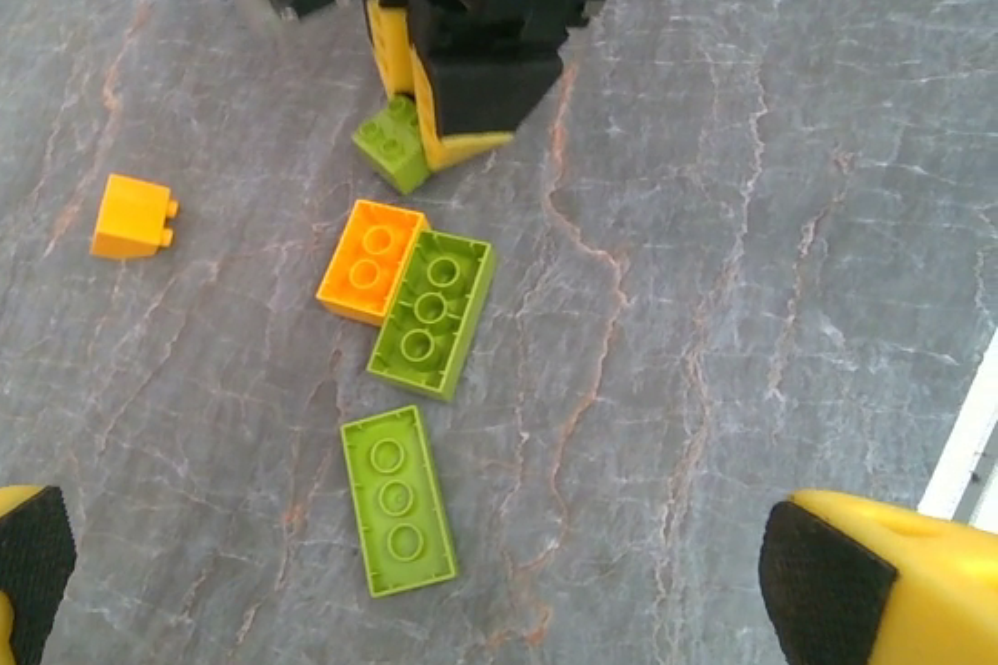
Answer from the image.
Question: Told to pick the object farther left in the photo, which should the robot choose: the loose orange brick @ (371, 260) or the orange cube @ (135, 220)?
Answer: the orange cube

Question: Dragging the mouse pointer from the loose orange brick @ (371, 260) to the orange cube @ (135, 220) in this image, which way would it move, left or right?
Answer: left

